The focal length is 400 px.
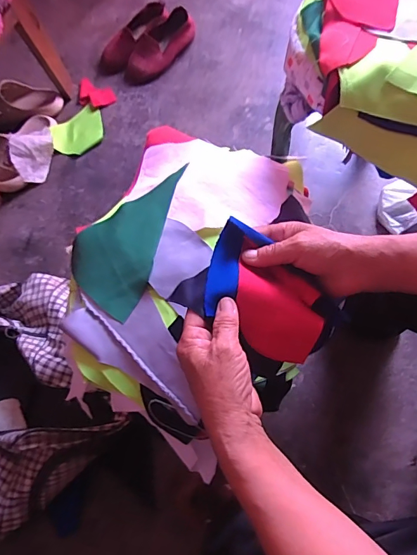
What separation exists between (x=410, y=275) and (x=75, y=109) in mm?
1005

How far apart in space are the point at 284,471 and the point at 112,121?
3.221ft

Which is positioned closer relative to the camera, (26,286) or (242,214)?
(242,214)

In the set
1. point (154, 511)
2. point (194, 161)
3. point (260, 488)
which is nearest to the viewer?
point (260, 488)

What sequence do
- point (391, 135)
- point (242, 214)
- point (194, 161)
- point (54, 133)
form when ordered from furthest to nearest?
point (54, 133) → point (194, 161) → point (242, 214) → point (391, 135)

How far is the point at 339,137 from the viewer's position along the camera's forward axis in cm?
46.6

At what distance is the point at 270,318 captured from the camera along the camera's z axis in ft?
1.198

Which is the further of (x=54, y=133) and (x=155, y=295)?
(x=54, y=133)

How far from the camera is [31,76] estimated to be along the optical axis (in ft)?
3.741

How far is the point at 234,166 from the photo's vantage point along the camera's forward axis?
0.562 metres

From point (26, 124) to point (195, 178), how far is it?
2.215 ft

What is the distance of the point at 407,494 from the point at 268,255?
0.559 meters

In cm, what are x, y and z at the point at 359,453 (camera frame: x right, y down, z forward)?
(27.5, 32.0, 68.2)

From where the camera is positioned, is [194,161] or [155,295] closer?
[155,295]

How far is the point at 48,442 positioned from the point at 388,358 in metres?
0.616

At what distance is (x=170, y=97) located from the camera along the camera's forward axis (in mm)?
1076

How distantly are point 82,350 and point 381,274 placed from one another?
344 mm

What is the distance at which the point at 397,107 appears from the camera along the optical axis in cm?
44.1

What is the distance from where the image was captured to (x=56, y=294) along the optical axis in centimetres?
82.2

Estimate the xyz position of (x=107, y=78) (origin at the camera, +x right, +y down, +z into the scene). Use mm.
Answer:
(-247, -497, 1116)

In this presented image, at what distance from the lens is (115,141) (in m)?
1.047

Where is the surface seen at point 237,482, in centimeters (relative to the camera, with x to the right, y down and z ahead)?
(2.2, 15.1, 28.3)

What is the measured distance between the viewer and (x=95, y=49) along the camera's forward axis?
1.157m
